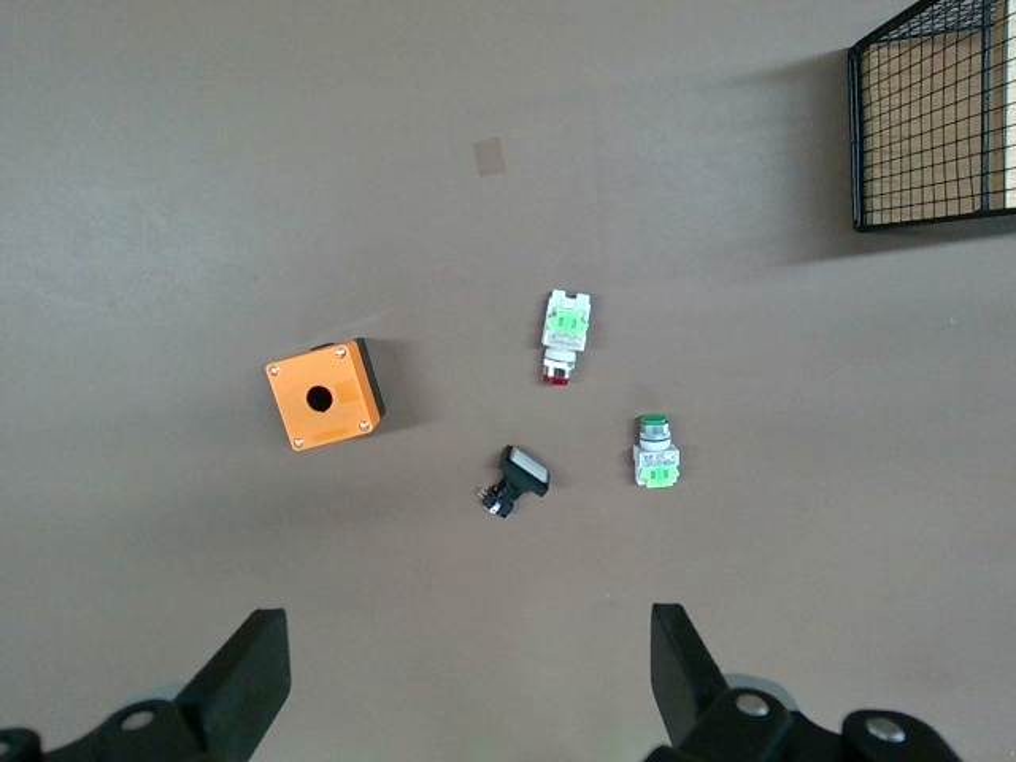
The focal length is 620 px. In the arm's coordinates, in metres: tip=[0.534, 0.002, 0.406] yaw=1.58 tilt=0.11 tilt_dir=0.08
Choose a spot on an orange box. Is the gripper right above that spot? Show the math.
Orange box: at (326, 389)
Spot straight below the gripper: (498, 366)
Gap right in the image: about -0.143 m
Gap up in the image: about -0.007 m
Image right, in the arm's axes = (cos(yaw), sin(yaw)) = (cos(1.58), sin(1.58)) = (-0.009, 1.000)
Image up, in the arm's axes = (-sin(yaw), cos(yaw)) = (-1.000, -0.009)
Move = gap right * image right + gap up * image up = -0.143 * (-0.009, 1.000) + (-0.007) * (-1.000, -0.009) = (0.008, -0.143) m
Goal = tip + move = (0.534, 0.002) + (0.008, -0.143) = (0.542, -0.141) m
Length of the move = sqrt(0.008^2 + (-0.143)^2) = 0.143 m
Lined up (within 0.02 m)? 0.143 >= 0.02, so no
